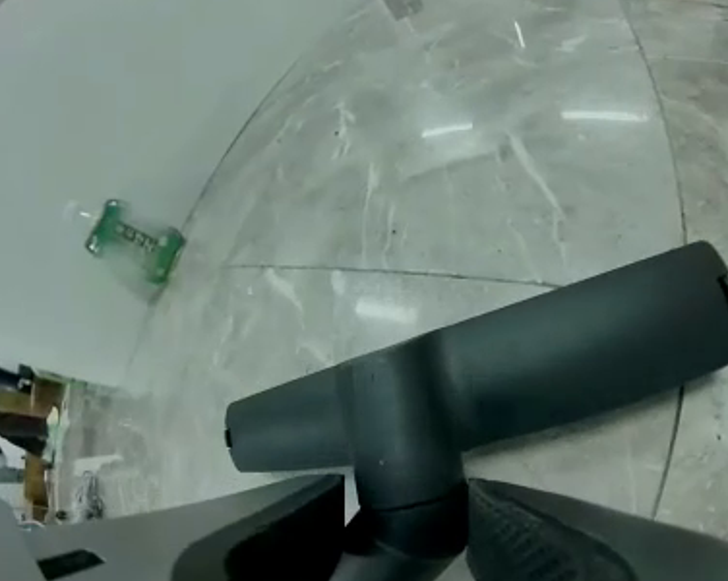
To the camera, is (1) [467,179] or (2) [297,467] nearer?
(2) [297,467]

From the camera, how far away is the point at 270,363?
0.709 feet

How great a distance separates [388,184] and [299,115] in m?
0.299

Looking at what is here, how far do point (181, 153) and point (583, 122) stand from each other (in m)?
0.632

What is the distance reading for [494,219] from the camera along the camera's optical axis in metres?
0.155

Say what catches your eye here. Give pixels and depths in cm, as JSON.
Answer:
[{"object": "nozzle", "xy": [492, 357], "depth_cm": 9.2}]

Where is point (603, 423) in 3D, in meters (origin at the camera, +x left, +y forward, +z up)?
(-0.094, 0.085, -0.051)

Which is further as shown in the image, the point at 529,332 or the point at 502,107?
the point at 502,107

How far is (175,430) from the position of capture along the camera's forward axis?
10.74 inches

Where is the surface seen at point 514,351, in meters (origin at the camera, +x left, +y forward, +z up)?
(-0.051, 0.090, -0.020)

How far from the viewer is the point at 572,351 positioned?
8.2 centimetres

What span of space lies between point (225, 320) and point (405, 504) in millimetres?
260

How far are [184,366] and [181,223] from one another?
1.137 ft

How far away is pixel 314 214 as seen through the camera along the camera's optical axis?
0.869 ft

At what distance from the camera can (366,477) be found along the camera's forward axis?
8.7cm

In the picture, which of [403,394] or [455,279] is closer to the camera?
[403,394]

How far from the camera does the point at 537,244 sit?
13.4 centimetres

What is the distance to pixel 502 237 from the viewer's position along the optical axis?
14.8cm
